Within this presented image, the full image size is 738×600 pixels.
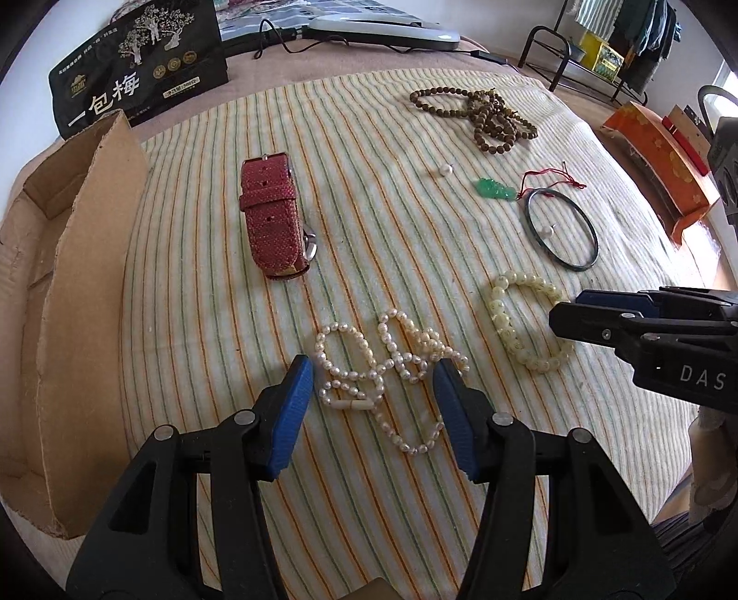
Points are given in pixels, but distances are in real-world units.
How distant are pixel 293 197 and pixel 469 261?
98mm

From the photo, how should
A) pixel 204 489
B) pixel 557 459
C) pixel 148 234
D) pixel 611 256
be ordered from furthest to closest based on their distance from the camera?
pixel 611 256 > pixel 148 234 > pixel 204 489 > pixel 557 459

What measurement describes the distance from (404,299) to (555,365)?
9.0 cm

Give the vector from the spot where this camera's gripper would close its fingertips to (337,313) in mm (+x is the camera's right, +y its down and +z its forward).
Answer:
(-15, -25, 0)

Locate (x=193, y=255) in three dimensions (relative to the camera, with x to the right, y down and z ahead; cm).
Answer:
(-9.9, -2.0, 13.6)

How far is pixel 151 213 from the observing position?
0.147 meters

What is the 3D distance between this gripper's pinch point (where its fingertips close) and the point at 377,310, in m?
0.026

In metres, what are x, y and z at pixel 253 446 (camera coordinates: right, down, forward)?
(-0.032, 0.043, 0.065)

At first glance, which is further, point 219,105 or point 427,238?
point 219,105

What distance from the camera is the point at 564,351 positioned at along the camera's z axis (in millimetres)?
130

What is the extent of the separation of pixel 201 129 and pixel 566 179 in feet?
1.060

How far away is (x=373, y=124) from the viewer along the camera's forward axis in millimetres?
192

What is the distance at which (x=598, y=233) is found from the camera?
172mm

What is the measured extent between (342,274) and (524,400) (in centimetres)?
11.2

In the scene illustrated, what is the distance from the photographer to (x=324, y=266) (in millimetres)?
140

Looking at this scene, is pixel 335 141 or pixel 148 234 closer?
pixel 148 234

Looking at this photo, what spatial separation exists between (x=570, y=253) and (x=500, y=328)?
8.9cm

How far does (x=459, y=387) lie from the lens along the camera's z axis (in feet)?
0.309

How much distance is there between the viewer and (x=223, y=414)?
106mm

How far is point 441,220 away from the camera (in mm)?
157

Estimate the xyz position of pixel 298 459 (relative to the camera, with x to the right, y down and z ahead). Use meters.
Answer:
(-0.030, 0.071, 0.103)

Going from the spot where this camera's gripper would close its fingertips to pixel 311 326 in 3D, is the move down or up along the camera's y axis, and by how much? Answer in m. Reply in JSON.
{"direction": "up", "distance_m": 0.019}

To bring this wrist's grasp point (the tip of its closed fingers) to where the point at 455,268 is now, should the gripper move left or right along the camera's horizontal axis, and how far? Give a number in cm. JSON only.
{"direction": "right", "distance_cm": 4.5}

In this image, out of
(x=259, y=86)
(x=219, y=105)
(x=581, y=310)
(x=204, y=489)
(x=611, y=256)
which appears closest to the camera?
(x=204, y=489)

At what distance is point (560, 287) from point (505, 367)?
0.069m

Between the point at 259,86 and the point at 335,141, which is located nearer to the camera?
the point at 335,141

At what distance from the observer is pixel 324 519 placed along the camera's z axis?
9.2 centimetres
